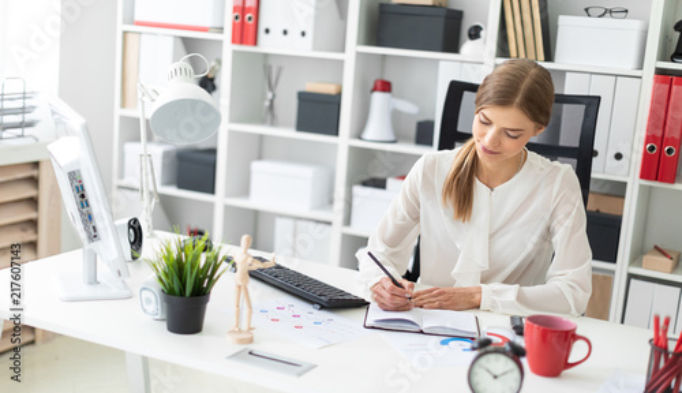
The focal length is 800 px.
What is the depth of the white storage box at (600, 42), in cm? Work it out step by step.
Edges: (556, 38), (644, 45)
Actual span: about 32.6 cm
Span in pixels = sqrt((644 - 556)^2 + (45 - 38)^2) = 88 px
Depth = focal length * actual span / span in pixels = 800 * 32.6 / 88 = 296.4 cm
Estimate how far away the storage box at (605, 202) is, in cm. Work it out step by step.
Edges: (587, 201), (623, 207)
Actual span: about 14.1 cm
Span in pixels = sqrt((623 - 587)^2 + (207 - 201)^2) = 36 px
Depth = focal length * actual span / span in pixels = 800 * 14.1 / 36 = 313.3 cm
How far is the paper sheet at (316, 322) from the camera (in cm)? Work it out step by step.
Edges: (256, 305), (354, 339)
Actual span: about 21.2 cm
Span in pixels = sqrt((354 - 256)^2 + (339 - 305)^2) = 104 px
Depth = focal length * actual span / span in pixels = 800 * 21.2 / 104 = 163.1 cm
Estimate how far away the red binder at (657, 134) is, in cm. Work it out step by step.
Edges: (663, 74), (647, 180)
Actual span: about 38.0 cm
Span in pixels = sqrt((663 - 647)^2 + (180 - 74)^2) = 107 px
Depth = focal length * actual span / span in pixels = 800 * 38.0 / 107 = 284.1 cm
